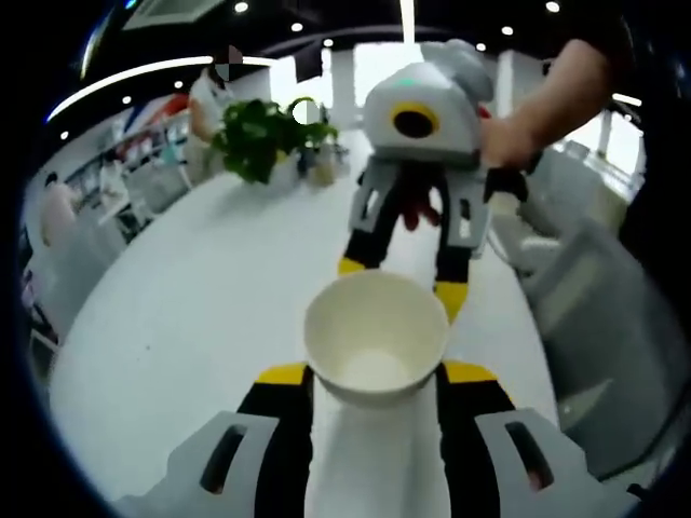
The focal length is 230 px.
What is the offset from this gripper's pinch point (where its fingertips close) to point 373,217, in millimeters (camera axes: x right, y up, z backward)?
(5, 85, -38)

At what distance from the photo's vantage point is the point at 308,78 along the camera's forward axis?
4.689 ft

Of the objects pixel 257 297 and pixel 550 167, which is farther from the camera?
pixel 550 167

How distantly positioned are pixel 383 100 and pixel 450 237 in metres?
0.09

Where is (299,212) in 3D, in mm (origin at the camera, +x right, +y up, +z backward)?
(-168, 128, -522)

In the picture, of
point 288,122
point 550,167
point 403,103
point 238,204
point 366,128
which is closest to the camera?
point 403,103

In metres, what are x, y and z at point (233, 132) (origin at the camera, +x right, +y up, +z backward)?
(-0.341, 0.335, -0.429)

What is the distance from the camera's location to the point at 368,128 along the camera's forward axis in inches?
5.04

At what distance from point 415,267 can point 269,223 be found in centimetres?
34.5

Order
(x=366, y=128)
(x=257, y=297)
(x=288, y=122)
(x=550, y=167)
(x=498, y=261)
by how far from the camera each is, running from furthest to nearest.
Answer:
(x=550, y=167) > (x=288, y=122) > (x=498, y=261) > (x=257, y=297) > (x=366, y=128)

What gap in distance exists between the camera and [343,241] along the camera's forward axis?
421 mm

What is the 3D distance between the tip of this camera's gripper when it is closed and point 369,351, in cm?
2.1

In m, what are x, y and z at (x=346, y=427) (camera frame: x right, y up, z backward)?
(-0.023, -0.159, -0.184)

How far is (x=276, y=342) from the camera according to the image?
0.26 metres

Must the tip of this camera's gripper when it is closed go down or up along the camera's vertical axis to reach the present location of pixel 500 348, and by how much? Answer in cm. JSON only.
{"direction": "down", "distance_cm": 5.2}

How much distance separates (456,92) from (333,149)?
593 mm

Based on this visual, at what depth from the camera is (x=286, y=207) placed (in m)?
0.55

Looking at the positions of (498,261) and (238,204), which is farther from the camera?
(238,204)

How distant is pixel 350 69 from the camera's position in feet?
10.95

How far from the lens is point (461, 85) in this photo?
0.10 meters

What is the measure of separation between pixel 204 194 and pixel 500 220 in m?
1.46

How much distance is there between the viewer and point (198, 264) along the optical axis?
0.39m

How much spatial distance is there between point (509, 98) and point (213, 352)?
17.858 ft

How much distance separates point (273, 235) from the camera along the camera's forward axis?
44.8 cm

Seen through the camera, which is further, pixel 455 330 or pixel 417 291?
pixel 455 330

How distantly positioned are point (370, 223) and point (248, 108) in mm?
589

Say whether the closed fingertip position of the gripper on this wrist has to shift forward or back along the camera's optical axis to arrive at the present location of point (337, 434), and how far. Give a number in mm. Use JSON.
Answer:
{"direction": "forward", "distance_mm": 54}
